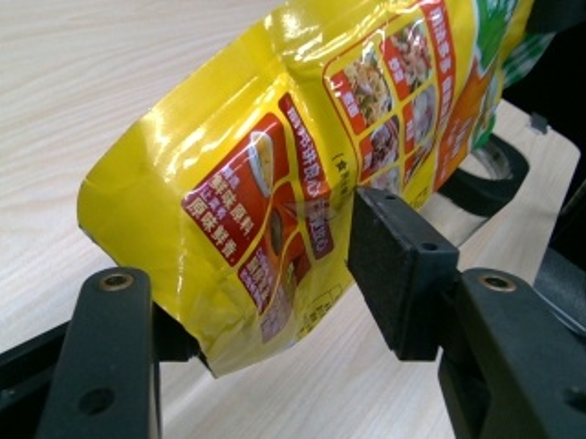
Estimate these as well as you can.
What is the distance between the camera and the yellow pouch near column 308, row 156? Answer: From the lens, the yellow pouch near column 308, row 156 is about 11.1 centimetres away.
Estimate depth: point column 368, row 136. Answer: From the lens, point column 368, row 136 is about 11.0 centimetres away.
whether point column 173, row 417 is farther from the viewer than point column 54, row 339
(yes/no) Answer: Yes.
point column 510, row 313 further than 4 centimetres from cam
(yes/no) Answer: Yes.
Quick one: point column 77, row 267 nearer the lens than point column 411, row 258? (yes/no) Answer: No.
